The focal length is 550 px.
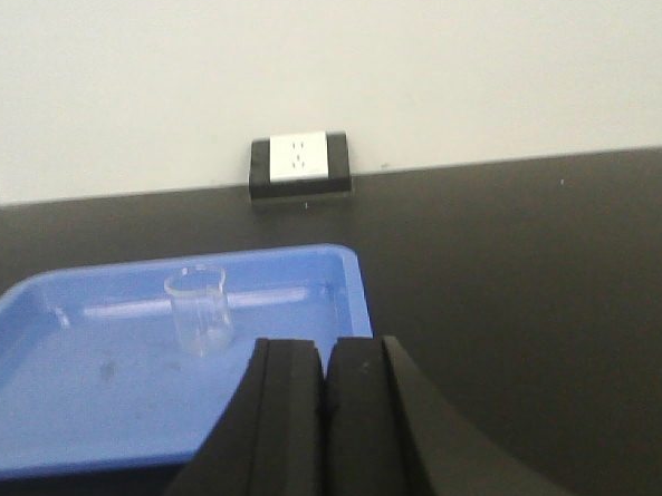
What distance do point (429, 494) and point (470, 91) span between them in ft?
2.74

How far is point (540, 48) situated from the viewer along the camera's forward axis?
0.81 meters

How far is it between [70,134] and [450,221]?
1.954ft

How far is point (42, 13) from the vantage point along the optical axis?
782 millimetres

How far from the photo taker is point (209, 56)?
809 millimetres

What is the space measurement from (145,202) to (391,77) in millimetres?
420

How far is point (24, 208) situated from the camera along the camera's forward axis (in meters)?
0.87

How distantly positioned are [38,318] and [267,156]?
16.06 inches

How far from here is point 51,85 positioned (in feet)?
2.70

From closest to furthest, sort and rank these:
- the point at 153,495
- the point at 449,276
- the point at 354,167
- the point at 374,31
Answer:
the point at 153,495
the point at 449,276
the point at 374,31
the point at 354,167

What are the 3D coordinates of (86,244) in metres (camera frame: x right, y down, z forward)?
(-0.313, -0.004, 0.711)

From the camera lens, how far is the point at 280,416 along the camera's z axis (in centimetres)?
9.0

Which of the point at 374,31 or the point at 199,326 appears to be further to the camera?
the point at 374,31

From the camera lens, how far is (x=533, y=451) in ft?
1.12

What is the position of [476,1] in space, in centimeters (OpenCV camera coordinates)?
(20.6, -35.1, 78.2)

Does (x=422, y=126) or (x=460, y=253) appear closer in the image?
(x=460, y=253)

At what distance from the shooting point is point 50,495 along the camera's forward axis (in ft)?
1.13
